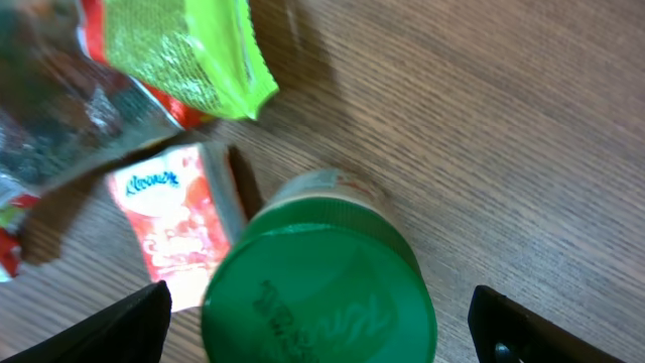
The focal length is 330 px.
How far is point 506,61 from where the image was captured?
0.147 m

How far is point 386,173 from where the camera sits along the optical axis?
0.532ft

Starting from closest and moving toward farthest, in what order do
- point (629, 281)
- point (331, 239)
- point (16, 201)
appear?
1. point (331, 239)
2. point (16, 201)
3. point (629, 281)

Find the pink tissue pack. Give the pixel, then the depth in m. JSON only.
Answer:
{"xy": [172, 227], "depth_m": 0.145}

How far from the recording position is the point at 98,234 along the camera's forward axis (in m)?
0.184

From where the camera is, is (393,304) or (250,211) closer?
(393,304)

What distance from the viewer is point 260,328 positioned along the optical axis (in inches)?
3.47

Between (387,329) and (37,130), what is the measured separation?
14.7 centimetres

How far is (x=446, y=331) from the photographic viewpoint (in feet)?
0.579

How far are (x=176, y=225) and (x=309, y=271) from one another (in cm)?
8.6

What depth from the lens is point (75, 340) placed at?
0.202 feet

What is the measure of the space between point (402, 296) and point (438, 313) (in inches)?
4.25

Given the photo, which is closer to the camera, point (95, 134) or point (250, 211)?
point (95, 134)

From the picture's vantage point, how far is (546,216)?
0.159 meters

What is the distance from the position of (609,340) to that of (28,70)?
29.5 centimetres

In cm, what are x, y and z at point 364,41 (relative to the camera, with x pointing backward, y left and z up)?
(-15.1, -2.1, 6.4)

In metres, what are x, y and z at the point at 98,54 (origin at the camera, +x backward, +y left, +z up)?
(-0.131, 0.090, 0.051)

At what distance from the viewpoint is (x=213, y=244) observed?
0.144 meters
